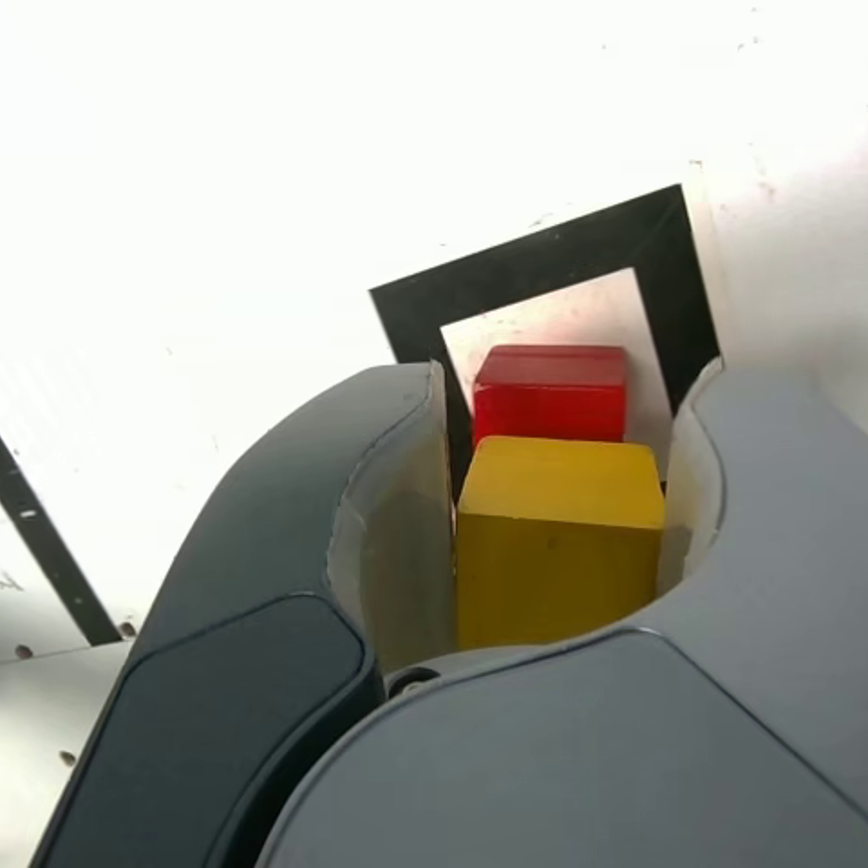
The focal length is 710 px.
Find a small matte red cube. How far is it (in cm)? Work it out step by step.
Pixel: (561, 393)
Opposite edges: (474, 395), (626, 395)
Apparent size = 626 − 474 = 152 px
Real size ≈ 4.0 cm
Distance = focal length × real size ÷ apparent size = 710 × 4.0 ÷ 152 = 18.7 cm
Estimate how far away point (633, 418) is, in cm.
22.4
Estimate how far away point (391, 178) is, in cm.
21.1
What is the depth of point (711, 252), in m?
0.200
